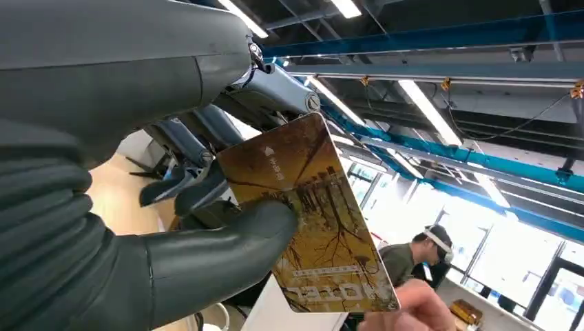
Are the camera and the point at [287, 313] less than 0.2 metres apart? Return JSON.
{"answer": false}
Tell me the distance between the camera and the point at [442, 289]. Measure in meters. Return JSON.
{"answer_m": 2.33}
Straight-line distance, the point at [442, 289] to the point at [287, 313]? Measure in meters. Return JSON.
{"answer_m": 2.31}
